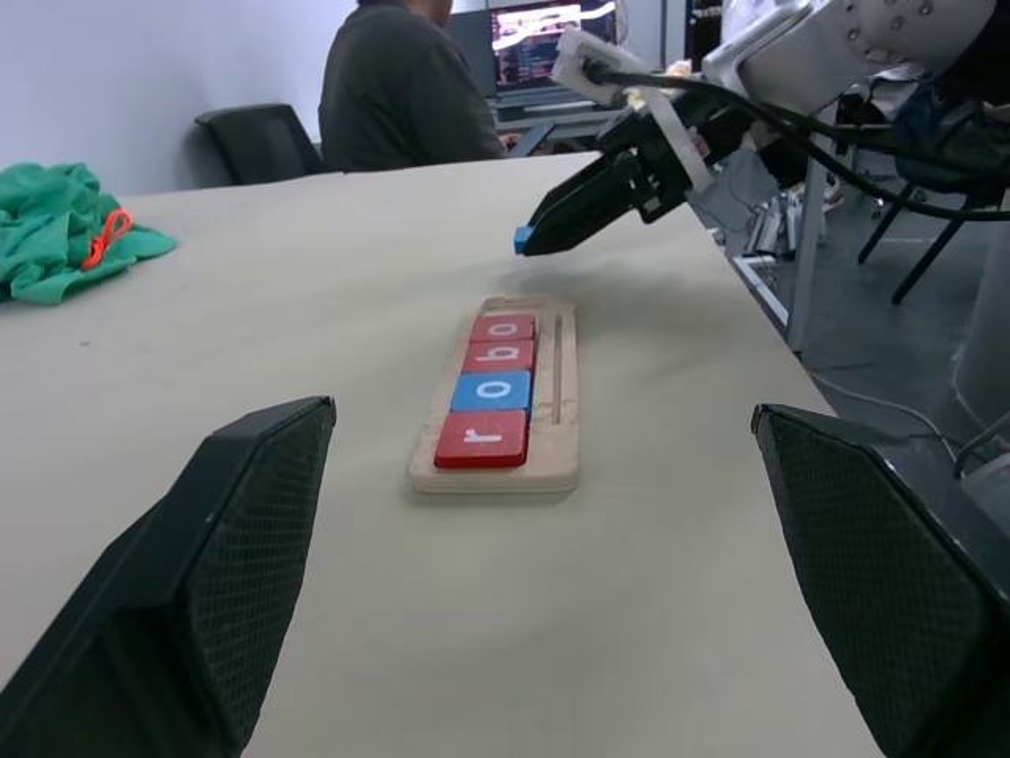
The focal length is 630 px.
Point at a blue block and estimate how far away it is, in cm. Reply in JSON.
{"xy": [507, 390], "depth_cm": 24.8}
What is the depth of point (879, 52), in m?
0.284
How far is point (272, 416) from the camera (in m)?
0.086
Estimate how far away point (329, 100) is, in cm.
101.4
